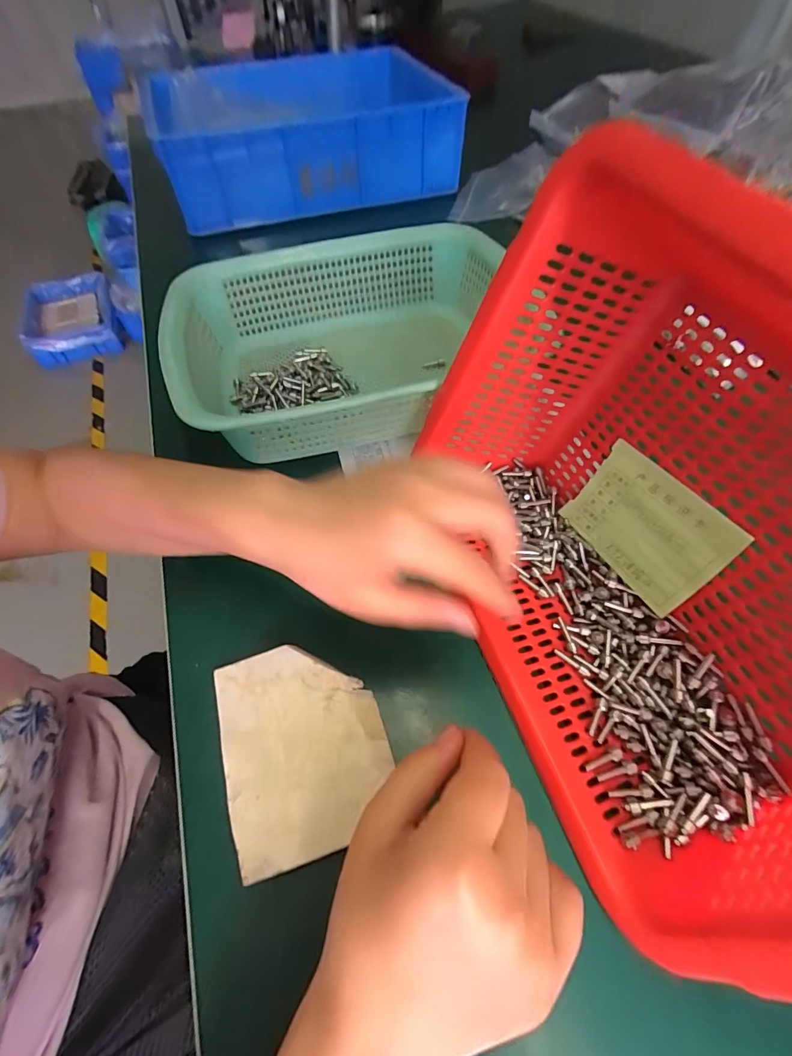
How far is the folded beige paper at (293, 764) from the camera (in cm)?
24.7
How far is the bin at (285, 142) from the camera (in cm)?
59.6
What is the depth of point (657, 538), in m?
0.270
